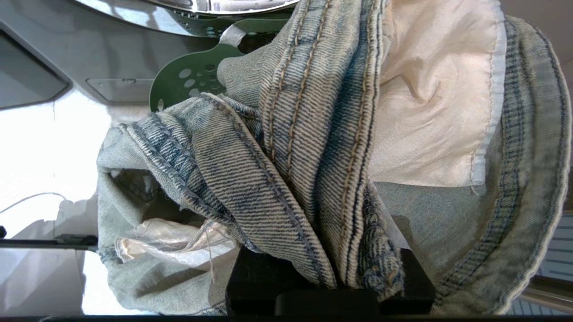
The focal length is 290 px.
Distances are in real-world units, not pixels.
<question>Between point (46, 194) and point (19, 105), how far is it? Roughly is fine. Don't use digits.</question>
<answer>two hundred eleven millimetres</answer>
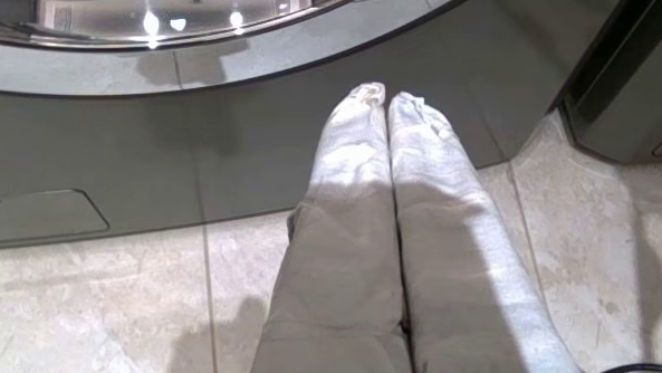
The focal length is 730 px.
<question>Between point (10, 248) and point (104, 335), how far is it? Roughly is fine. Don't use digits.</question>
<answer>one hundred thirty-one millimetres</answer>
